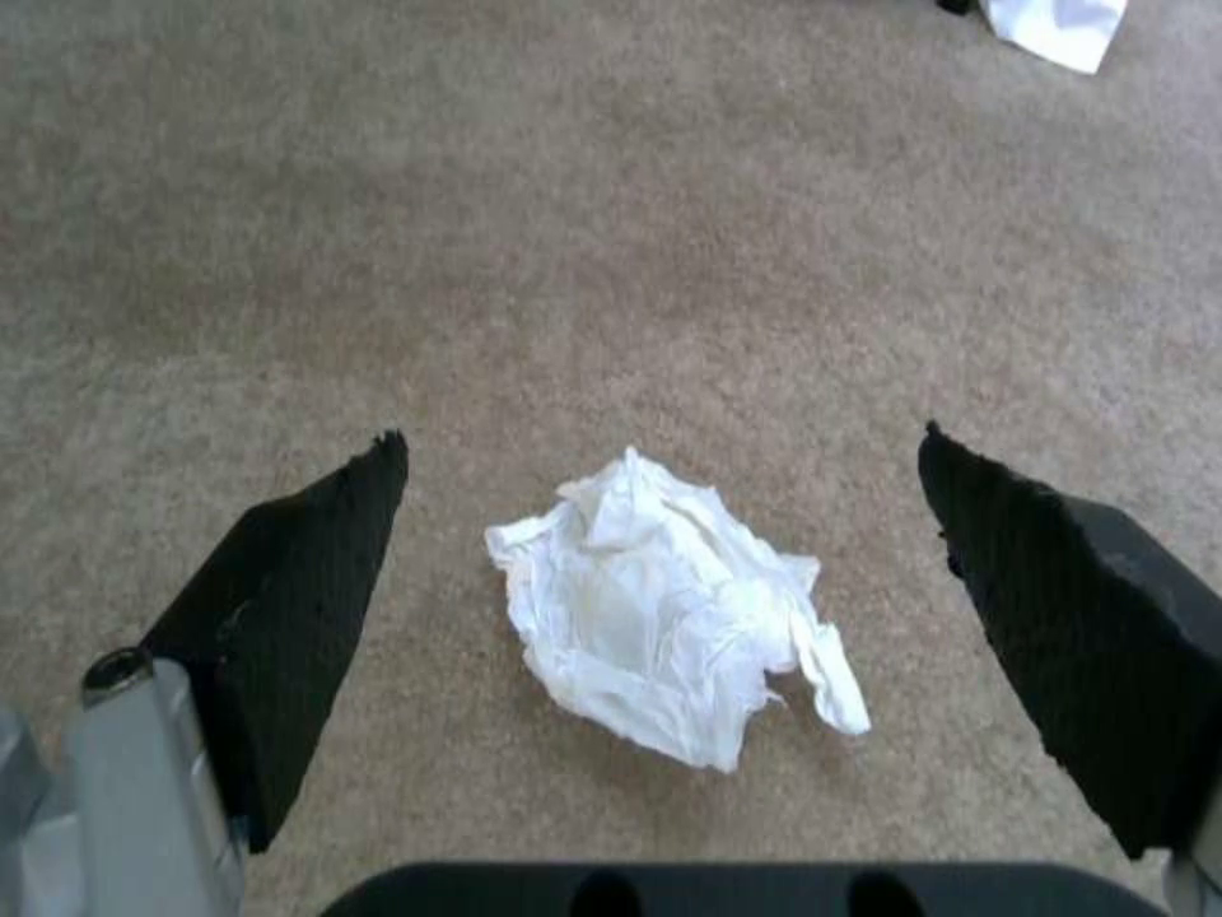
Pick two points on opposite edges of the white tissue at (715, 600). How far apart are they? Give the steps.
Actual size ≈ 10.5 cm
Edges: (526, 663), (819, 566)
Apparent size = √((819 - 526)² + (663 - 566)²) = 309 px
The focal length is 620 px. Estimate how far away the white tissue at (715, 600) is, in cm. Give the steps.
Distance = focal length · actual size / apparent size = 620 · 10.5 / 309 = 21.1 cm
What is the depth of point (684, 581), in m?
0.20
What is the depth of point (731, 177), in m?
0.38
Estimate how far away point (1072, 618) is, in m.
0.09
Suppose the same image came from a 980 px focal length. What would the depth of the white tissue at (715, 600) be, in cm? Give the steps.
Distance = focal length · actual size / apparent size = 980 · 10.5 / 309 = 33.3 cm
